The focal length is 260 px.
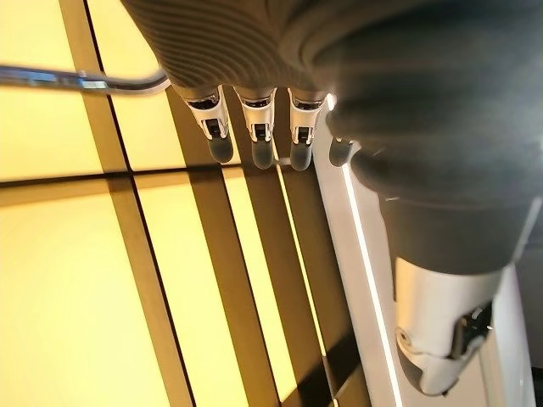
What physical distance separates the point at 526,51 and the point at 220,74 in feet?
0.223

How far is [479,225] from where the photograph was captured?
0.201ft

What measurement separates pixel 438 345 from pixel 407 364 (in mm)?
26

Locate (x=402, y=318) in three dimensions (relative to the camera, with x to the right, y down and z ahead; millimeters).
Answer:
(47, 37, 101)

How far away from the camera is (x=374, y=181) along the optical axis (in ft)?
0.213

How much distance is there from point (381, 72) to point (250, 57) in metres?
0.035

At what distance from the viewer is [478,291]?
0.076 metres

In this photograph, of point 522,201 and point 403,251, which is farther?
point 403,251

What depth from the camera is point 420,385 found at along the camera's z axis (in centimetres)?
12.4

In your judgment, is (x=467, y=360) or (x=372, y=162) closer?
(x=372, y=162)

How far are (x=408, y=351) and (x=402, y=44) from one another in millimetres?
112

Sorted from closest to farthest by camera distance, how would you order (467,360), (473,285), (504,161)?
(504,161) < (473,285) < (467,360)

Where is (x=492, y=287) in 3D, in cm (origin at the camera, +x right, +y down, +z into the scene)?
(6.0, 1.9, 7.5)

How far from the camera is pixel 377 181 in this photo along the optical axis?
0.064 meters

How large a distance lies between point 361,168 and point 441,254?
32mm

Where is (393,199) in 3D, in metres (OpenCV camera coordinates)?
(0.028, -0.005, 0.066)

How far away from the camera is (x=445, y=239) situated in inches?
2.65

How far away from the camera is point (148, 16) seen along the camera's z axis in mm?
63

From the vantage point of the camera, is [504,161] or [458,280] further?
[458,280]

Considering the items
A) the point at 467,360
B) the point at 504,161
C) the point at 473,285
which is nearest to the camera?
the point at 504,161

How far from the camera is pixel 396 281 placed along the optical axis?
93 mm

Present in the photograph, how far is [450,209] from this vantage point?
2.39 inches
